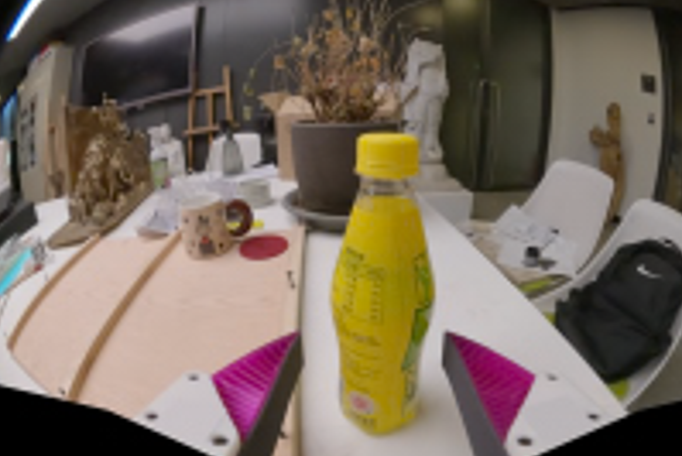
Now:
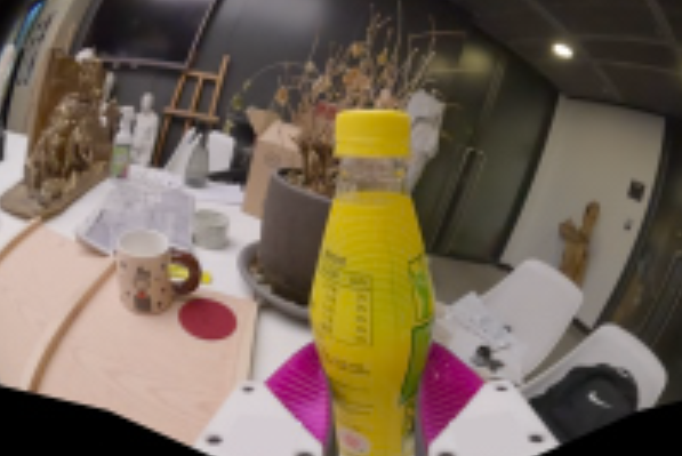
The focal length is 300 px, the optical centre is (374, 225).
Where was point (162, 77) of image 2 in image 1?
[172, 106]
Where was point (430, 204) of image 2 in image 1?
[461, 142]
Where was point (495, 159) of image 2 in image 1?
[509, 85]
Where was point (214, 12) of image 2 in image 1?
[198, 34]
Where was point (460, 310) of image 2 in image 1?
[505, 223]
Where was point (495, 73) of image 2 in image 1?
[482, 6]
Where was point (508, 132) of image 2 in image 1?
[514, 56]
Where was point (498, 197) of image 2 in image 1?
[524, 121]
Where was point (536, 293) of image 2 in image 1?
[571, 190]
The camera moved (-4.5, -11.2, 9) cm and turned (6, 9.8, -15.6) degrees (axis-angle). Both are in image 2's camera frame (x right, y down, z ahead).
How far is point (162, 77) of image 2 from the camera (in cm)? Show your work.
In image 1: (172, 106)
Lens distortion: too large to triangulate
Depth by eye ~ 179.5 cm
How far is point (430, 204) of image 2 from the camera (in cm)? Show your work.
In image 1: (461, 142)
Lens distortion: small
Without the rotation = (461, 142) rotated by (-6, -9.8, 15.6) degrees = (421, 195)
Parallax in x = 421 - 430 = -9 px, too small to triangulate
Depth by eye ~ 328.1 cm
